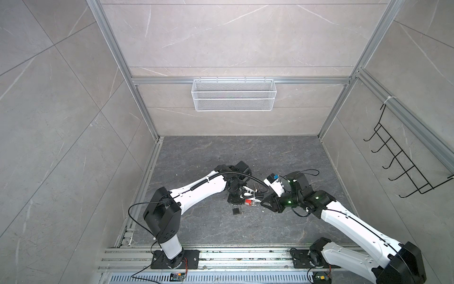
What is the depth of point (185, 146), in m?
1.178
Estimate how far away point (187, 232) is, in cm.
82.8
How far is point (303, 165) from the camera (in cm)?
108.5
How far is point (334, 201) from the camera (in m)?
0.550
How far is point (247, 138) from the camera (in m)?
1.230
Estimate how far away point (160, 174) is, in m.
1.035
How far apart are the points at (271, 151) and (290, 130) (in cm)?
24.1
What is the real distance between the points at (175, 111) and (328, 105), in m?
0.970
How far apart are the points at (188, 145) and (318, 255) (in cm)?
93.2
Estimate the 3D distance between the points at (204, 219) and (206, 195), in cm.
39.3
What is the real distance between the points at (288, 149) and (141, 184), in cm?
96.1
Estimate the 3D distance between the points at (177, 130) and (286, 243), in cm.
95.9
